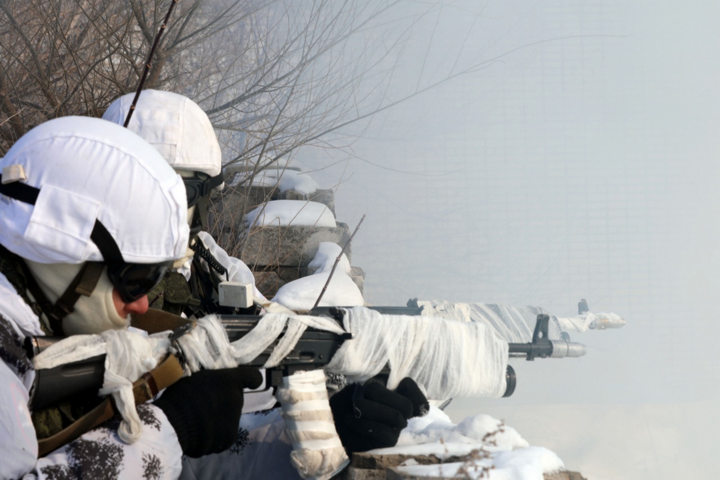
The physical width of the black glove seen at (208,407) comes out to 0.12 metres.
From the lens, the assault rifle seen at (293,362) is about 1.31 metres away.
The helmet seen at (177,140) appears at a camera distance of 1.86 metres.
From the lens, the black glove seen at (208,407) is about 1.21 metres away.
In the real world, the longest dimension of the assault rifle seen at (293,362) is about 0.87 metres.
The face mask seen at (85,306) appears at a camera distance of 1.22 metres.
